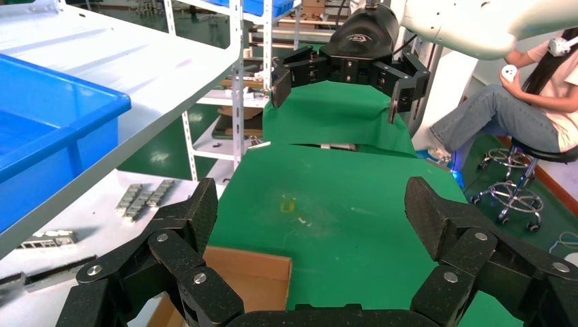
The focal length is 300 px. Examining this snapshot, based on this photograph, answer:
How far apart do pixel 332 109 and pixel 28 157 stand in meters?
1.276

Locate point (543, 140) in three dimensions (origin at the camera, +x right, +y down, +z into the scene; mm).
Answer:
(1416, -148, 1639)

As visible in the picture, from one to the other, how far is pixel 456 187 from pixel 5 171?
0.895m

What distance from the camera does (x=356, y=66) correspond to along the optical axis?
31.6cm

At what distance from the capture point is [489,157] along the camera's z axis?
2.568m

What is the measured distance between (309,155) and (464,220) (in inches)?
31.31

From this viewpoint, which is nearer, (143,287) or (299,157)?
(143,287)

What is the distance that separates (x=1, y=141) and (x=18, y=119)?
0.170 ft

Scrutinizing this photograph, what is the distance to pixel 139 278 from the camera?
9.7 cm

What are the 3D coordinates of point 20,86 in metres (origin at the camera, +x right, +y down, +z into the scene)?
(-0.325, -0.097, 0.354)

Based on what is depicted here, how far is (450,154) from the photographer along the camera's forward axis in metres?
1.936

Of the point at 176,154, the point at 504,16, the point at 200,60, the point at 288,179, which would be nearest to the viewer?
the point at 504,16

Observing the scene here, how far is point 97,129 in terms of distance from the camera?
0.312 meters

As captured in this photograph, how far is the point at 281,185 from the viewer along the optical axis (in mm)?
781

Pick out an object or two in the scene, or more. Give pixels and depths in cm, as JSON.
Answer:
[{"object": "seated person", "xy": [518, 103], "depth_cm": 166.6}]

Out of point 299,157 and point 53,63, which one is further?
point 299,157

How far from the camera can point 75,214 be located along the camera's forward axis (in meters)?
0.814

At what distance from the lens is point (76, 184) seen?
296mm
